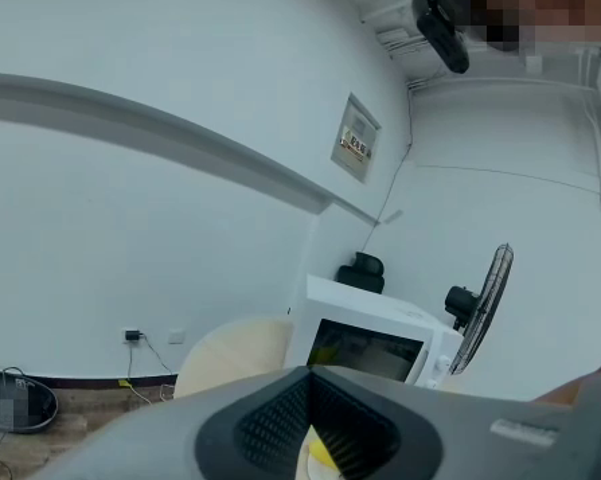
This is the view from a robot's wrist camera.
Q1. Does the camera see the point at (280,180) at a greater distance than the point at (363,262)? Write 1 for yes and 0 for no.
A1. 0

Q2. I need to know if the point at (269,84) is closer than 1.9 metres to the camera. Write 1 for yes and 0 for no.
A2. 1

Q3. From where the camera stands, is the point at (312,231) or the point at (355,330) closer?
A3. The point at (355,330)

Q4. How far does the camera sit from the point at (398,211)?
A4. 1.81 metres

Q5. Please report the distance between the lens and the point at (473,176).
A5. 1.38 metres

